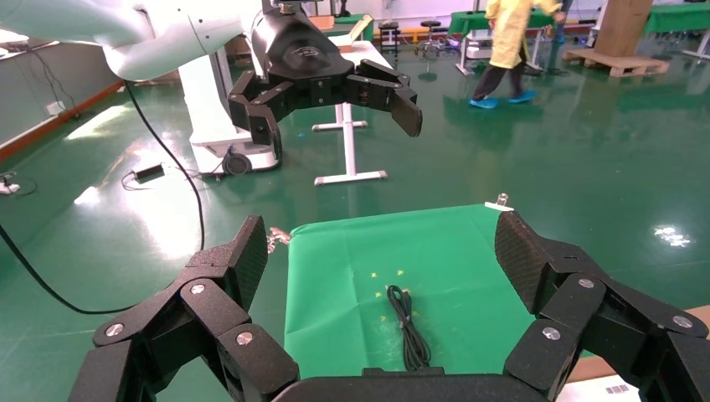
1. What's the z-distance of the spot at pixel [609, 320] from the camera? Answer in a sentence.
It's roughly 9 centimetres from the lens.
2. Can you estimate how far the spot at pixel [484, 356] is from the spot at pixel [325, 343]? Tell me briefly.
28 centimetres
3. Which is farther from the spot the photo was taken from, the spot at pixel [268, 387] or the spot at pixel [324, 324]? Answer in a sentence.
It's the spot at pixel [324, 324].
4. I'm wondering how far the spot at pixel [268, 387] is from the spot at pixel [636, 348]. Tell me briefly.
Roughly 9 centimetres in a straight line.
